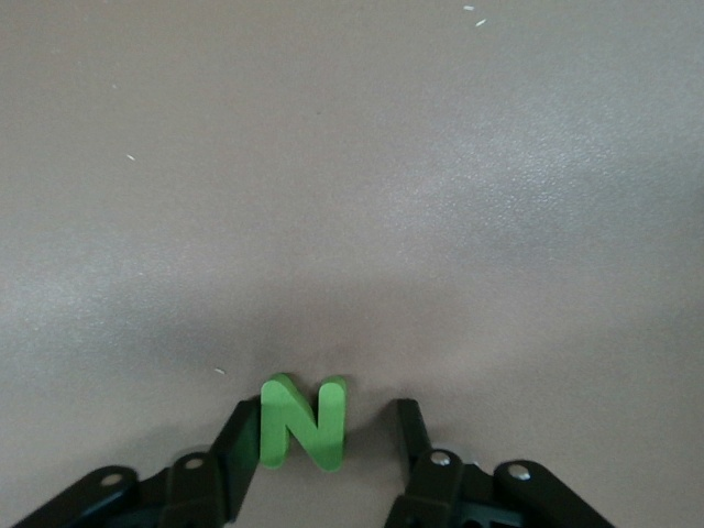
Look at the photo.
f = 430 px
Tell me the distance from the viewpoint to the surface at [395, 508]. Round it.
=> Looks like 9 cm.
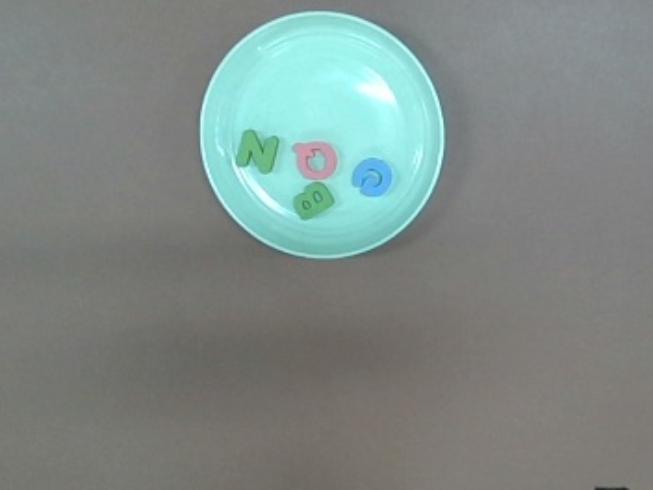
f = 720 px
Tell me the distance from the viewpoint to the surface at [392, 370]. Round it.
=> Looks like 64 cm.
